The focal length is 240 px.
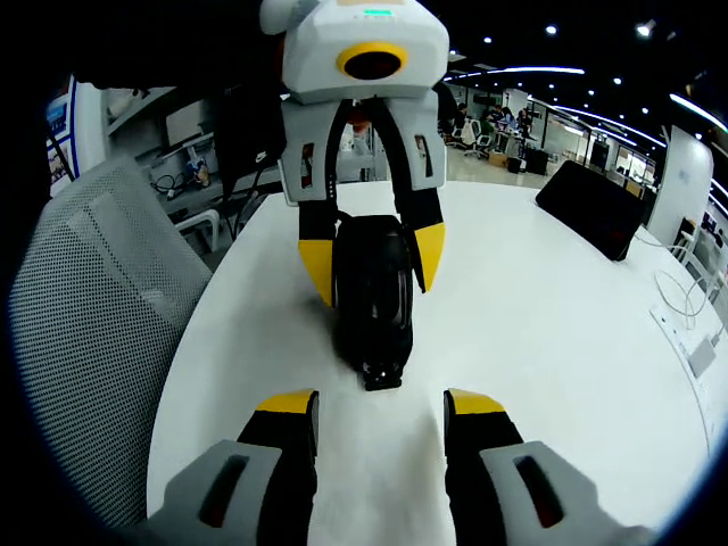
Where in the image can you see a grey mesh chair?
[92,342]

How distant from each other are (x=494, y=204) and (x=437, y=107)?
337mm

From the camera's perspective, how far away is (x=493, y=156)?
145.18 inches

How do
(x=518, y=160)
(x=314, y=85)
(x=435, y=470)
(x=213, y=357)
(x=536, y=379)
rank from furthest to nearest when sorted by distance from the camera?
(x=518, y=160) → (x=213, y=357) → (x=536, y=379) → (x=435, y=470) → (x=314, y=85)

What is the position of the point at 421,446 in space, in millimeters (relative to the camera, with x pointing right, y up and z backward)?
(28, -97, -114)

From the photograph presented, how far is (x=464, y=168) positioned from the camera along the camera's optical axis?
338.8 cm

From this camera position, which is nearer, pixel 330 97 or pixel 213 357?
pixel 330 97

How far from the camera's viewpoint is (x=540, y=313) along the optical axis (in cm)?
18.8

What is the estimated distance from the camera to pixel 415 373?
0.154 m

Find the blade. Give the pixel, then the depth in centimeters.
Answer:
(381, 377), 14.1 centimeters

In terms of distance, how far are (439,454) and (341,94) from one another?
0.203 meters

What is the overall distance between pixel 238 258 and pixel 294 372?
0.611ft

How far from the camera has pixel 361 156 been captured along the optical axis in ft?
2.904

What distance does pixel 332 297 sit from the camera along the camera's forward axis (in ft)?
0.496

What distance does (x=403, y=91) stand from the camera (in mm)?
97

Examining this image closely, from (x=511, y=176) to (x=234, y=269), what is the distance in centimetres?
428.7

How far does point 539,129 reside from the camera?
3691mm

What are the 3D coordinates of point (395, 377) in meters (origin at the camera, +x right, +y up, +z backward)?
(0.014, -0.061, -0.142)

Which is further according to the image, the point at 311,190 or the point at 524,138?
the point at 524,138
